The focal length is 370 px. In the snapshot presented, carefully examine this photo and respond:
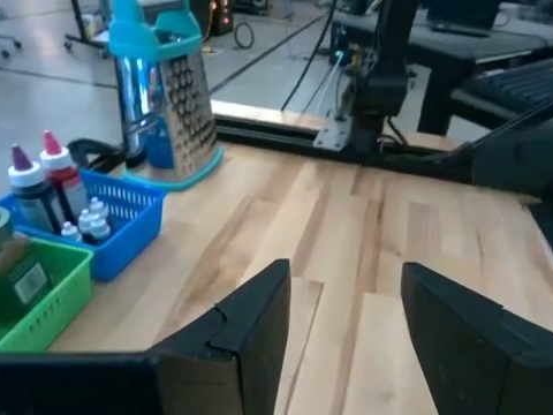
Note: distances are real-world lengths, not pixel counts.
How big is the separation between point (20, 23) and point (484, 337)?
5920 mm

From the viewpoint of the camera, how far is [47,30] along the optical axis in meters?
4.54

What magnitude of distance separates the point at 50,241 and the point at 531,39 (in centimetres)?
110.9

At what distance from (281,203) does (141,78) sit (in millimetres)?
240

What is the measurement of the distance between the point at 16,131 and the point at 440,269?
291.7 cm

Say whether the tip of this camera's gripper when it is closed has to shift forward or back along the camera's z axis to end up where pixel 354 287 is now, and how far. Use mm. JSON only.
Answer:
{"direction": "forward", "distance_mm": 294}

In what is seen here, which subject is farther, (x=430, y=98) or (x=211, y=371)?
(x=430, y=98)

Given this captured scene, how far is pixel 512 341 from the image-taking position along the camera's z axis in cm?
5.8

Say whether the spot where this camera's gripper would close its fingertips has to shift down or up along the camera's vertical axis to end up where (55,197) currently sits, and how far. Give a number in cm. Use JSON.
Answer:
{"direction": "up", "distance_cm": 3.1}

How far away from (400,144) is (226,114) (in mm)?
334

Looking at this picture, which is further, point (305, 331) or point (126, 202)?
point (126, 202)

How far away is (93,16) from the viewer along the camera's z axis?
4.03 m

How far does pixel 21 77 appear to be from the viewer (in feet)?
11.16

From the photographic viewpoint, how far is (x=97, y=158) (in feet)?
1.94

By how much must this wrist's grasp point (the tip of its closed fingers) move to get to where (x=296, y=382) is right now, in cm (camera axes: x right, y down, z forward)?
(-0.3, 12.9, 20.8)

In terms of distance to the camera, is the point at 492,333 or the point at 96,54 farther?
the point at 96,54

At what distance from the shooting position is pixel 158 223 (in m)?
0.46

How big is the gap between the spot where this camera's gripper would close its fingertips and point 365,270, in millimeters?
330

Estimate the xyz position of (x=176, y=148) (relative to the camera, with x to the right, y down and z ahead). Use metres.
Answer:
(-0.136, -0.082, 0.532)

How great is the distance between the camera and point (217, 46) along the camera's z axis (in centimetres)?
435.6

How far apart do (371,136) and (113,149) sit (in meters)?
0.40

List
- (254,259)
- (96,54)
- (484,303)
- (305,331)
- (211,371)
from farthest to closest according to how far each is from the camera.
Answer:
(96,54)
(254,259)
(305,331)
(484,303)
(211,371)

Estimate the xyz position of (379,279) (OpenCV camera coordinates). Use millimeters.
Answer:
(117, 81, 411)

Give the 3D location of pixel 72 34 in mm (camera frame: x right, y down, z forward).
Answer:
(-2284, -1951, 4424)

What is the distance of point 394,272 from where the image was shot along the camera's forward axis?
419mm

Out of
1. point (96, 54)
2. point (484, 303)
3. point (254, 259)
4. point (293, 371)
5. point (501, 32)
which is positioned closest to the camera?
point (484, 303)

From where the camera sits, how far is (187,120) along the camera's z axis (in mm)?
537
